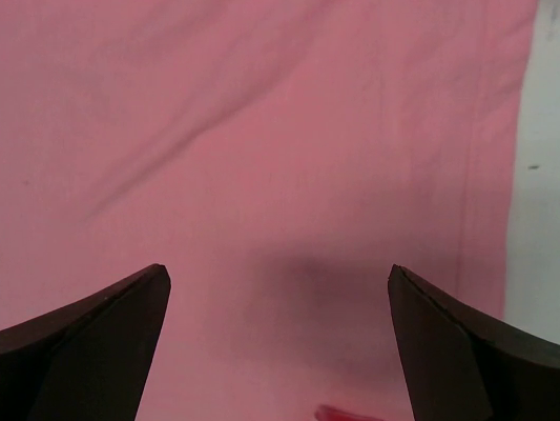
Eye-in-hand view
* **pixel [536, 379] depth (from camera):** 0.058 metres.
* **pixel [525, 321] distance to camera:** 0.220 metres.
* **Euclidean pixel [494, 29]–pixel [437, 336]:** 0.169 metres.
